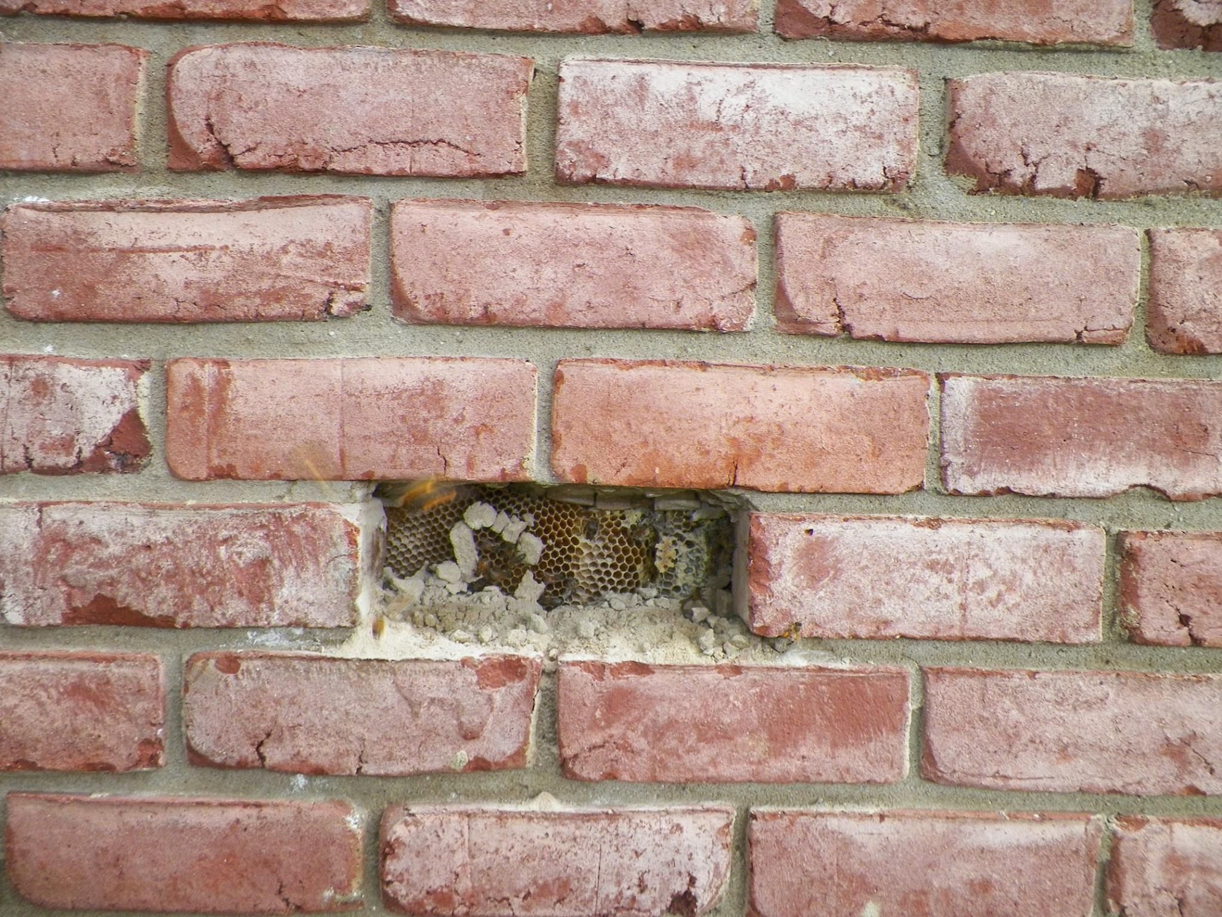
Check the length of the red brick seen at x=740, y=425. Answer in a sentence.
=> From one end to the other, the red brick seen at x=740, y=425 is roughly 199 millimetres.
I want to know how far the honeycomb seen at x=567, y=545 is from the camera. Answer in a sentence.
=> The depth of the honeycomb seen at x=567, y=545 is 569 millimetres.
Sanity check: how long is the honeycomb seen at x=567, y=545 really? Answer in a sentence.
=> End to end, the honeycomb seen at x=567, y=545 spans about 200 millimetres.
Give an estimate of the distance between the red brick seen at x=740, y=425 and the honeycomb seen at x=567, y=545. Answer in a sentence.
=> A straight line from the red brick seen at x=740, y=425 to the honeycomb seen at x=567, y=545 would be 127 millimetres long.
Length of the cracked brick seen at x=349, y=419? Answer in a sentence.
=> The actual length of the cracked brick seen at x=349, y=419 is close to 191 millimetres.
